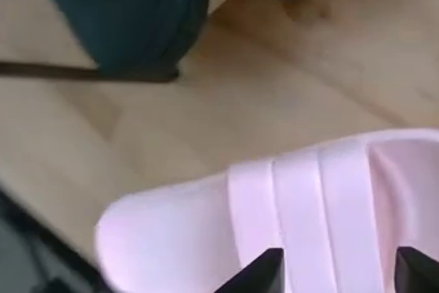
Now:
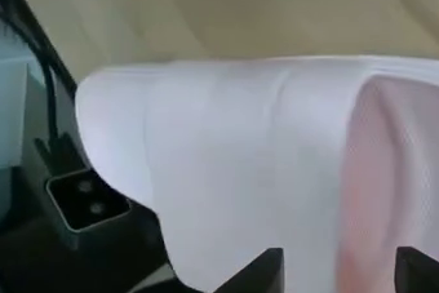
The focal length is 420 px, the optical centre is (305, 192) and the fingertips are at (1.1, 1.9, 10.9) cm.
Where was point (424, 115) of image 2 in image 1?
[404, 162]
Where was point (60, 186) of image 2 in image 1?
out of view
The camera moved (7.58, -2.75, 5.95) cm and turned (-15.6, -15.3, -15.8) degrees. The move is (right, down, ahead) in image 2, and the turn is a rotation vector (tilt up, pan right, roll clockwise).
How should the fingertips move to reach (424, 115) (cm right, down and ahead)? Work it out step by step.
Match in image 1: (404, 162)
Lens distortion: small
With the camera's turn undone = (404, 162) rotated by (15.6, 15.3, 15.8) degrees = (565, 83)
Disparity in x = 565 − 424 = 141 px
Pixels from centre = 565 − 305 = 260 px
Depth = (focal length × move right − pixels from centre × move ahead) / disparity = (420 × 7.58 − 260 × 5.95) / 141 = (3183.6 − 1547) / 141 = 1636.6 / 141 = 11.6 cm
Right of the camera = (x − centre x) × depth / focal length = (424 − 305) × 11.6 / 420 = 3.3 cm
Down from the camera = (y − centre y) × depth / focal length = (115 − 192) × 11.6 / 420 = -2.1 cm
Offset = (right, down, depth) − fingertips = (3.3, -2.1, 11.6) − (1.1, 1.9, 10.9) = (2.2, -4.0, 0.7) cm
Between the fingers? no
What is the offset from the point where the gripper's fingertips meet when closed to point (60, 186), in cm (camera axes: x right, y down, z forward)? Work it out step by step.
Match in image 1: out of view, so can't triangulate
Depth ≈ 27.2 cm
Right of the camera ≈ -16.1 cm
Down from the camera ≈ -0.4 cm
Offset = (right, down, depth) − fingertips = (-16.1, -0.4, 27.2) − (1.1, 1.9, 10.9) = (-17.2, -2.3, 16.3) cm
Between the fingers? no
